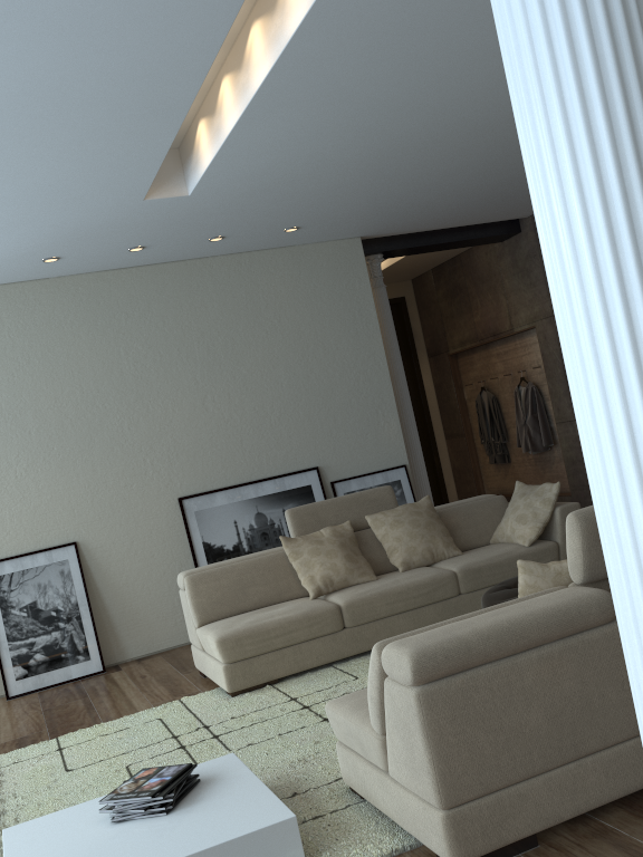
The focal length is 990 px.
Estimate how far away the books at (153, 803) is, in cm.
365.9
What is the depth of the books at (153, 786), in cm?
366.4
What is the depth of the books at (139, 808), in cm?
366.5
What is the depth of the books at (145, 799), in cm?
366.5
